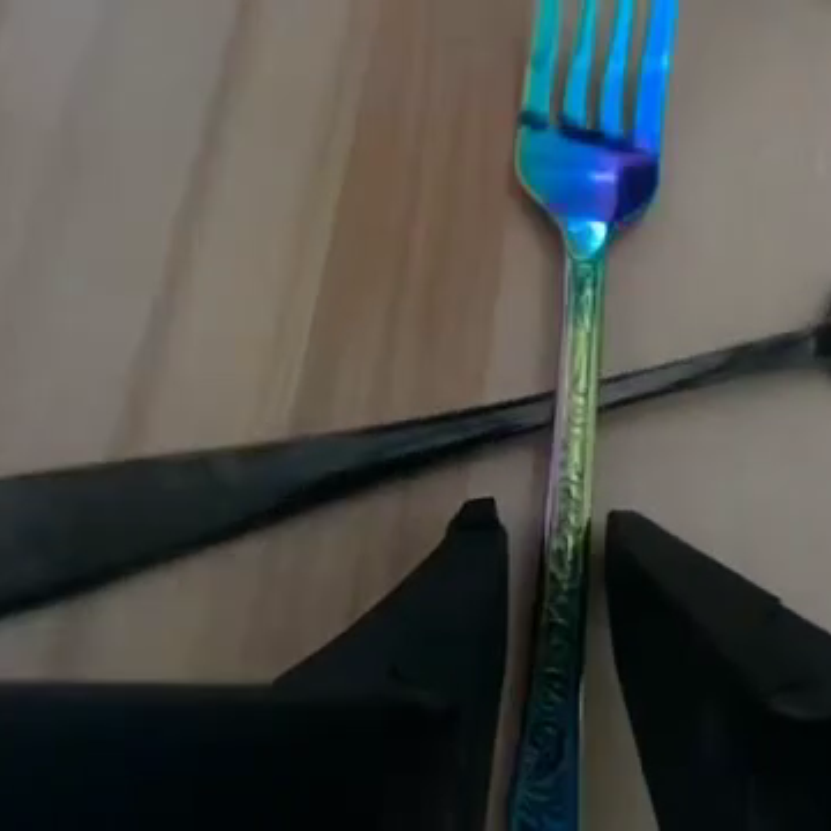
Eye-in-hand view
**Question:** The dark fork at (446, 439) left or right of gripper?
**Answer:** left

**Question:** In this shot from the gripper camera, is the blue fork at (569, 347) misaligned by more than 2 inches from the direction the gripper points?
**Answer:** nope

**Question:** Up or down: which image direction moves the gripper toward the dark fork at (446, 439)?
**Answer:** up

